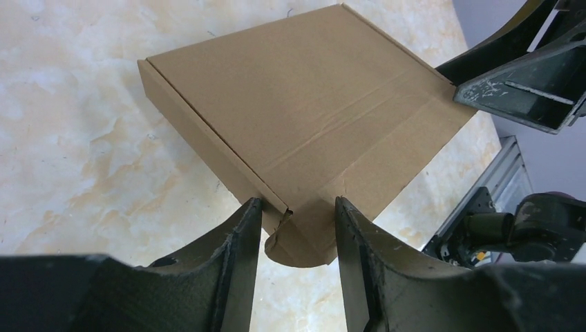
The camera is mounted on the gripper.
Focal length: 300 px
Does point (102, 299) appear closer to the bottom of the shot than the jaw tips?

Yep.

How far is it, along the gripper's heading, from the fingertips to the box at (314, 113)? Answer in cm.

Approximately 6.5 centimeters.

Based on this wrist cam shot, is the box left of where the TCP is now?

nope

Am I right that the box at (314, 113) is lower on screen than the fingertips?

Nope.

